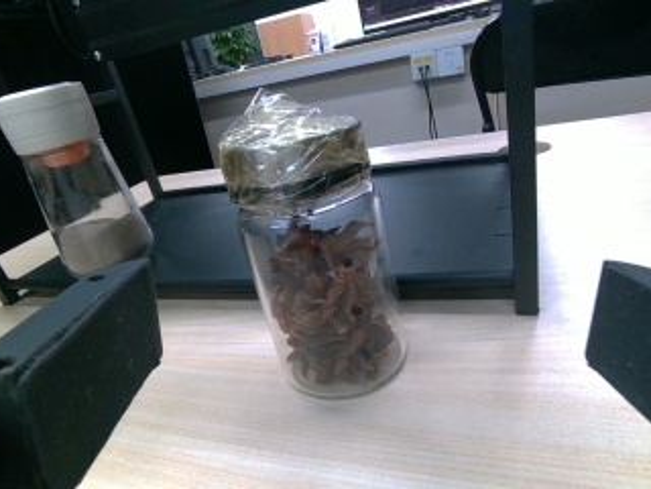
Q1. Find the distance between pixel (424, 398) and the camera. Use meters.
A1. Roughly 0.204 meters.

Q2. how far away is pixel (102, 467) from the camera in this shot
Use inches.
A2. It's about 8.1 inches away.

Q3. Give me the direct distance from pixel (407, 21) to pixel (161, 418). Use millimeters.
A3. It comes to 1988 millimeters.

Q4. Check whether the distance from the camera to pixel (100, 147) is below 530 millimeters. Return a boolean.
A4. True

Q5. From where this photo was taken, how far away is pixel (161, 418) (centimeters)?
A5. It's about 22.9 centimeters away.

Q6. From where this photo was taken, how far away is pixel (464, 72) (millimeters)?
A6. The depth is 1676 millimeters.

